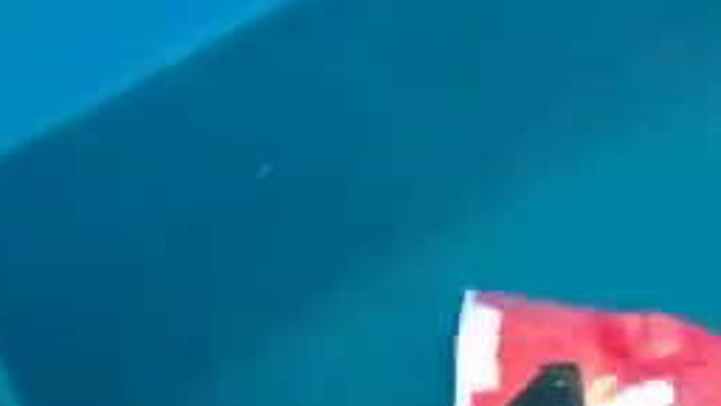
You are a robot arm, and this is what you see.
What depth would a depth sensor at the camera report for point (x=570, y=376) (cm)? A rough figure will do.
approximately 10 centimeters
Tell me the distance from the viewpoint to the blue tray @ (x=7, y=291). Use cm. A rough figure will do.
approximately 22 centimeters
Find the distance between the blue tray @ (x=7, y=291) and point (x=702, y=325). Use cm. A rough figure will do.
approximately 15 centimeters
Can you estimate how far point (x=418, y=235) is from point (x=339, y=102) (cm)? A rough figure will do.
approximately 4 centimeters
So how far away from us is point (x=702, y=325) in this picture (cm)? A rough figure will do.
approximately 18 centimeters
